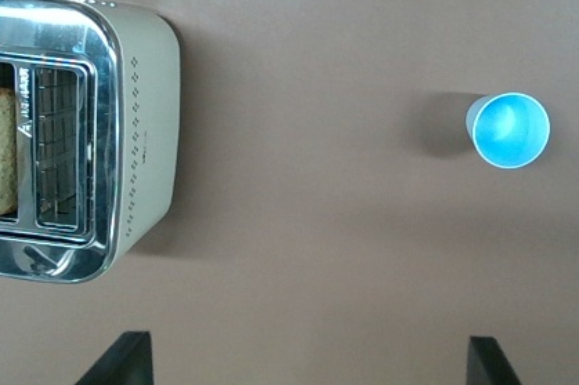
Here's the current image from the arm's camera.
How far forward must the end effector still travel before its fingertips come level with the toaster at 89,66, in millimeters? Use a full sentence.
Only counting the approach direction, the toaster at 89,66 is forward of the fingertip plane by 280 mm.
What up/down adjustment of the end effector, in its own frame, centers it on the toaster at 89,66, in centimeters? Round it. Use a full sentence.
In the gripper frame, the vertical correction needed to align with the toaster at 89,66 is 12 cm up.
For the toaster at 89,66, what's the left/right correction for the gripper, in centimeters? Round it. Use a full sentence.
The sideways correction needed to align the end effector with the toaster at 89,66 is 20 cm left.
